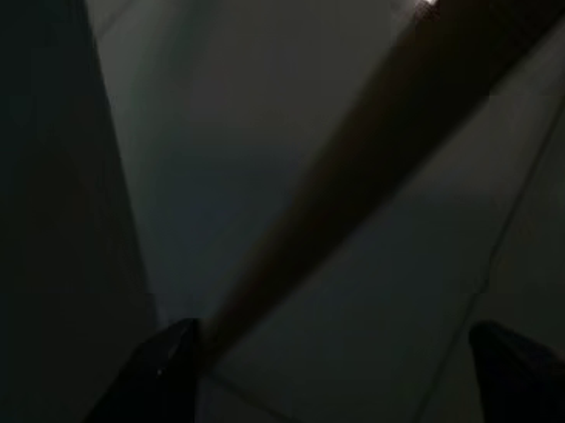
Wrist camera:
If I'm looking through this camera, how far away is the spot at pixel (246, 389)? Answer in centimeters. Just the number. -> 69.7
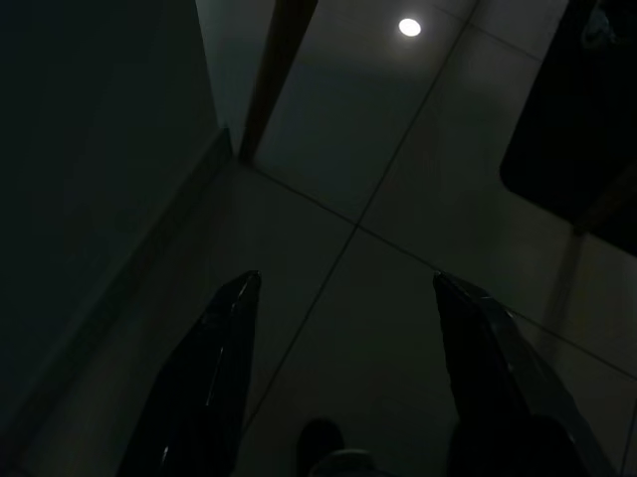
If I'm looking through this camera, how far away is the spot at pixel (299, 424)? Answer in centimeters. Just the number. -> 66.4
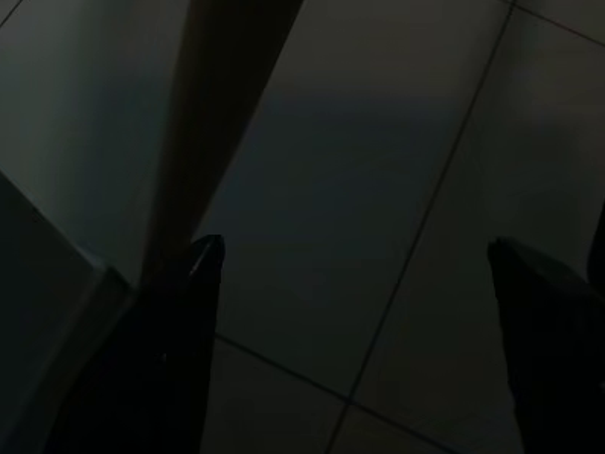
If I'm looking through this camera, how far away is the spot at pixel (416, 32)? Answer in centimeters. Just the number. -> 84.1
